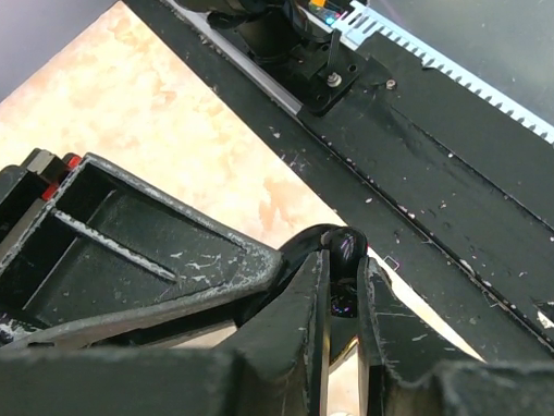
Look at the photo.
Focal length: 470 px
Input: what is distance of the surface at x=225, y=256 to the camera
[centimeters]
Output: Around 16 cm.
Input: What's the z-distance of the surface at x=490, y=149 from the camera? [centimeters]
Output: Around 35 cm.
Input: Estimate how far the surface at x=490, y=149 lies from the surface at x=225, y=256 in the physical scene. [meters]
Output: Around 0.27 m.
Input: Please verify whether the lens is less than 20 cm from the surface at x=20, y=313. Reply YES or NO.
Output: YES.
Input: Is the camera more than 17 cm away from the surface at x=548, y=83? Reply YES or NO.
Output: YES.
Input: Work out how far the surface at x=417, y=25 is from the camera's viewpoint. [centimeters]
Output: Around 43 cm.
